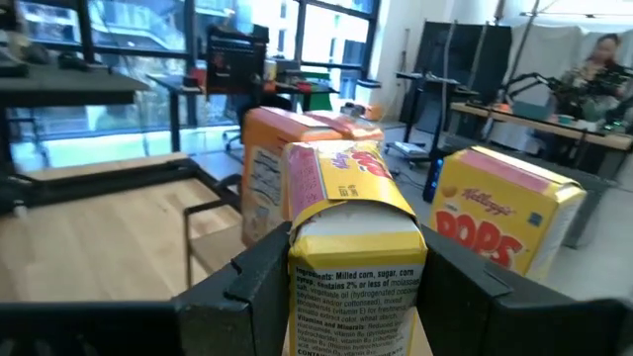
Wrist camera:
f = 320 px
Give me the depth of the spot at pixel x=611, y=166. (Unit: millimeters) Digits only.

2240

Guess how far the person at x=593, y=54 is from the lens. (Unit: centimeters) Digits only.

260.1

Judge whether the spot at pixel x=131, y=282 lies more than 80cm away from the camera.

No.

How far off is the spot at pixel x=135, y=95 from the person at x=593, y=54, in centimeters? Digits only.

332.0

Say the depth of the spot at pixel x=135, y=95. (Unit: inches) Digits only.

38.9

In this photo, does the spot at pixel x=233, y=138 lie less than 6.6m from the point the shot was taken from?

Yes.

